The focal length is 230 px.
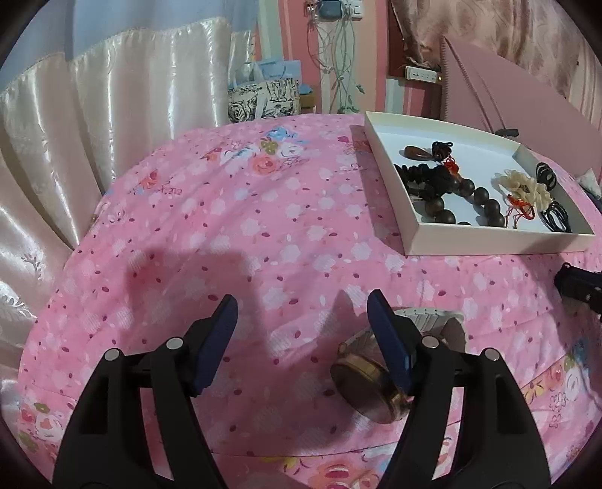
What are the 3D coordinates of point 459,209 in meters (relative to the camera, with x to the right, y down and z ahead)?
(0.155, -0.030, 0.186)

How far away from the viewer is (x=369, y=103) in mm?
867

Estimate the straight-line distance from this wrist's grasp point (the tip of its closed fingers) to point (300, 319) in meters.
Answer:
0.01

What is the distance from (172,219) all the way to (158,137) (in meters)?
0.33

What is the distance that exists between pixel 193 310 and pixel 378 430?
0.13 metres

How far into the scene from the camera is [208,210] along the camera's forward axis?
0.629ft

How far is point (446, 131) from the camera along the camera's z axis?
283mm

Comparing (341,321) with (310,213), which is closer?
(341,321)

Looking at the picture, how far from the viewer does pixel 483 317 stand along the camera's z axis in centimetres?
11.6

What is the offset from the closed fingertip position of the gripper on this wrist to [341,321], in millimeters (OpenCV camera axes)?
(25, 13, -2)

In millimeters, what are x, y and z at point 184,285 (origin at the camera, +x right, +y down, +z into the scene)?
(-76, 30, 138)

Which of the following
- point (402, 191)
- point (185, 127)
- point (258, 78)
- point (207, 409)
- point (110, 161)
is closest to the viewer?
point (207, 409)

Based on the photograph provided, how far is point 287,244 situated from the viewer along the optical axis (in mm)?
171

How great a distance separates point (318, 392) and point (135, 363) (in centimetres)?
8.8

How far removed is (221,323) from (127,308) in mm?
96

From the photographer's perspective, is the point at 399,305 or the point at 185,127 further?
the point at 185,127

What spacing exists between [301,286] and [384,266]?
59 mm

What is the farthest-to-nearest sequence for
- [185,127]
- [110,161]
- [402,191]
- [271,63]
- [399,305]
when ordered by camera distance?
[271,63] > [185,127] > [110,161] > [402,191] > [399,305]

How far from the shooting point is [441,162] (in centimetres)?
24.3

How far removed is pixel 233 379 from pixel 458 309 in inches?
5.80

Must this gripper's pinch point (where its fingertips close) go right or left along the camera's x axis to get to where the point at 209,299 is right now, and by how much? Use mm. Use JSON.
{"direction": "left", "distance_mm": 57}

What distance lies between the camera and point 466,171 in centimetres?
23.5

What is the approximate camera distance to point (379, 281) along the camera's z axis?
0.14 m

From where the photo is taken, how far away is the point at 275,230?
180 millimetres

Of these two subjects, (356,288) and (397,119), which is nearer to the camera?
(356,288)

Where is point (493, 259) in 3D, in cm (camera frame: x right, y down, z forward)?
(16.5, 1.7, 14.6)

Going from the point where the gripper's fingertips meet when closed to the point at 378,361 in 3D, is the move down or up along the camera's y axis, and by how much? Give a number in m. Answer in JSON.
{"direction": "down", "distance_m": 0.018}
